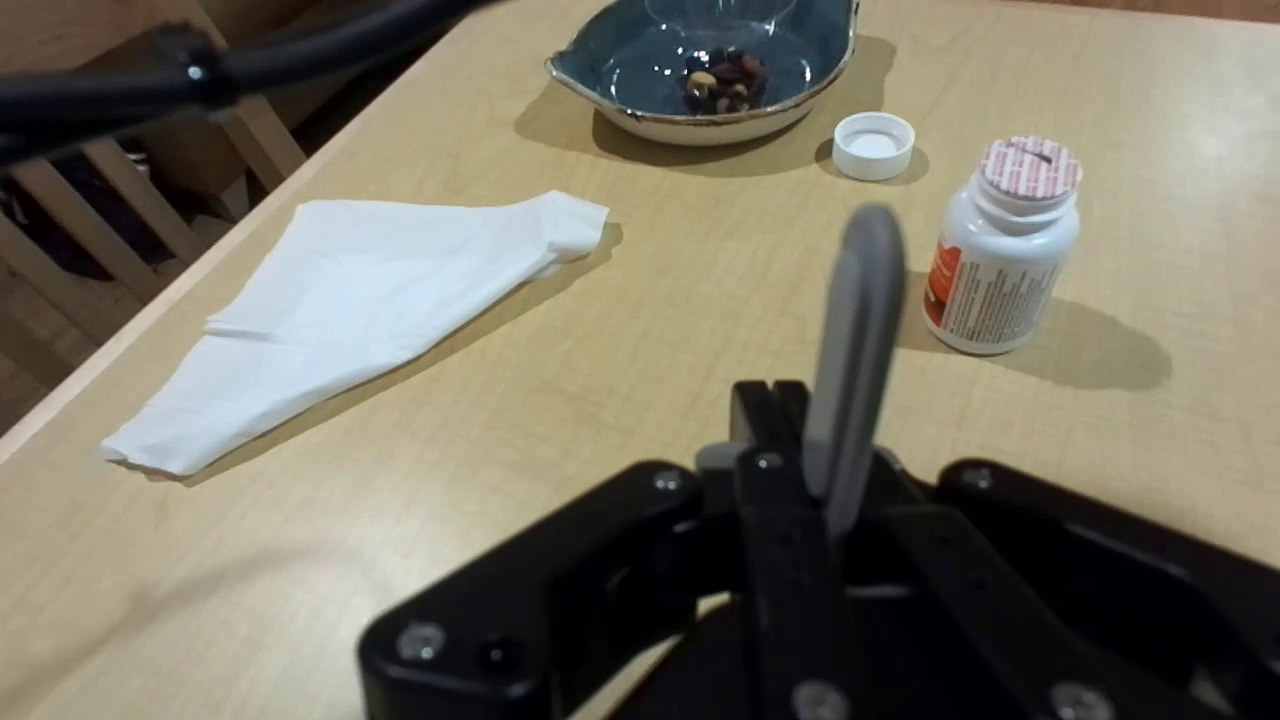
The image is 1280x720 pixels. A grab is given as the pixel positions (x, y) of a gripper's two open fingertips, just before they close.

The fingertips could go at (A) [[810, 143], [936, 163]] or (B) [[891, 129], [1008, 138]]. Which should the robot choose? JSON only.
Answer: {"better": "A", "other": "finger_hits_object"}

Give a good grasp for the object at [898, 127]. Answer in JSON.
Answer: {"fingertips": [[815, 150], [929, 159]]}

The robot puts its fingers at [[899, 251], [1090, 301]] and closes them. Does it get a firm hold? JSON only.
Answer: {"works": false, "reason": "slips"}

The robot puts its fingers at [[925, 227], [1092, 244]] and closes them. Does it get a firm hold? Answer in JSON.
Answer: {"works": true}

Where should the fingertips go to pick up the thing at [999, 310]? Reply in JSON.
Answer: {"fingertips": [[917, 212], [1102, 256]]}

